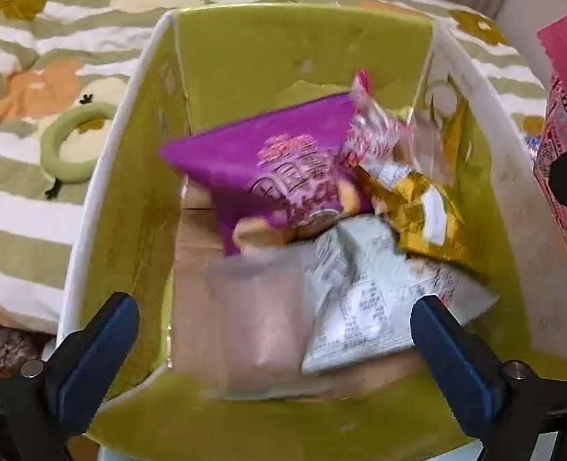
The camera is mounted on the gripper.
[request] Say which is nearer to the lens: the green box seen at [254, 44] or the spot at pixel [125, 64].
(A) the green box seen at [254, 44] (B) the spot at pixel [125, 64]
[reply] A
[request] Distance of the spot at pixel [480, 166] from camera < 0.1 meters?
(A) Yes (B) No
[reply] B
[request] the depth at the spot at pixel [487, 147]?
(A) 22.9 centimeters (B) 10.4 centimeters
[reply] A
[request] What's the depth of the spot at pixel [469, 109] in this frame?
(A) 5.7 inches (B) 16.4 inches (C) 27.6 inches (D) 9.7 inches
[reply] D
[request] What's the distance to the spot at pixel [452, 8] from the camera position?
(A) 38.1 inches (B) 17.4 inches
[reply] A
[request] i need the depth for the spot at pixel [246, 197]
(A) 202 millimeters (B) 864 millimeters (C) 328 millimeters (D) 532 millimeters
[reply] A
